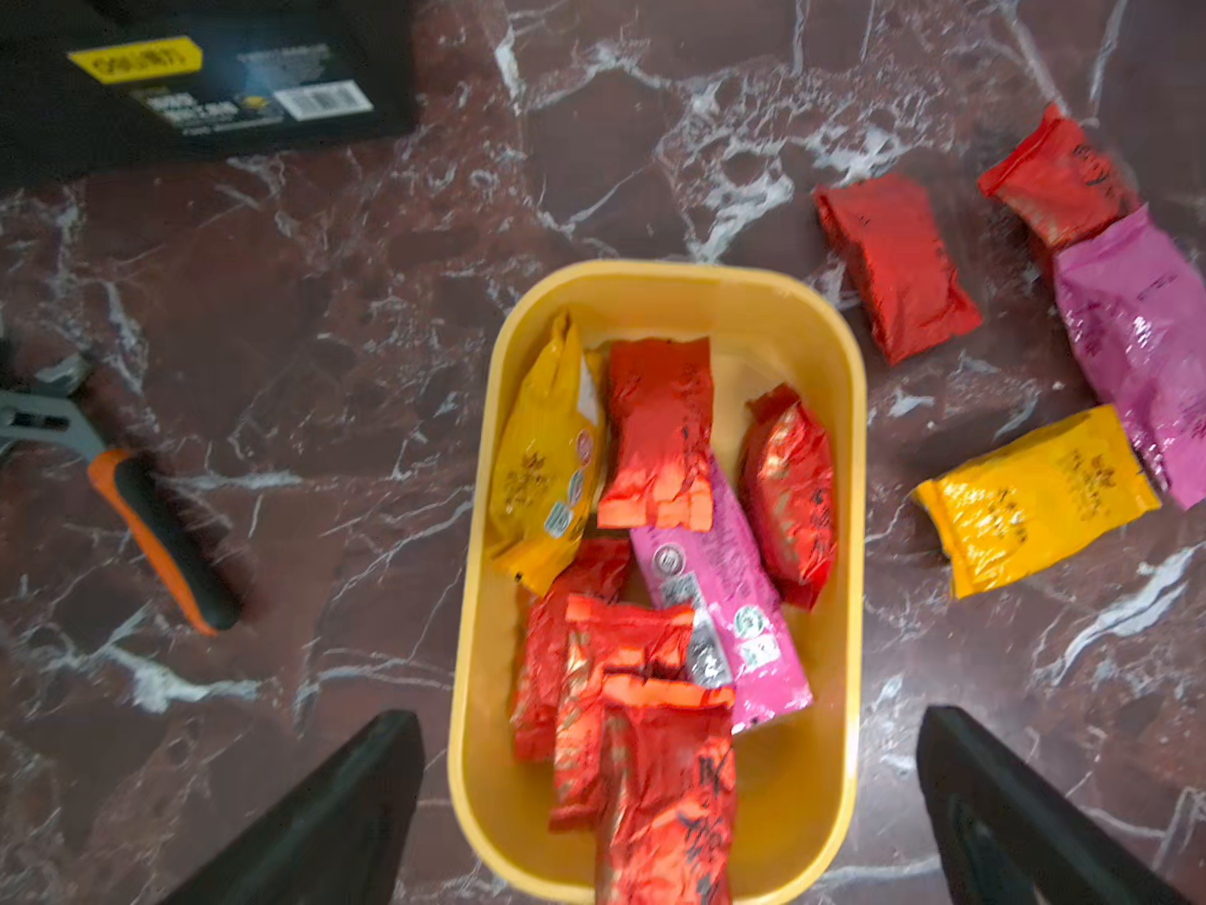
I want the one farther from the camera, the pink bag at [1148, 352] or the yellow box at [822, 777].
It would be the pink bag.

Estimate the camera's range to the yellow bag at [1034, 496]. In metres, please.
I'd say 0.254 metres.

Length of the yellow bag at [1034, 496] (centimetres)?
About 10.9 centimetres.

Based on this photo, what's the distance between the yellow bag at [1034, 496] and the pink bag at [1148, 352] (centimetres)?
roughly 9.0 centimetres

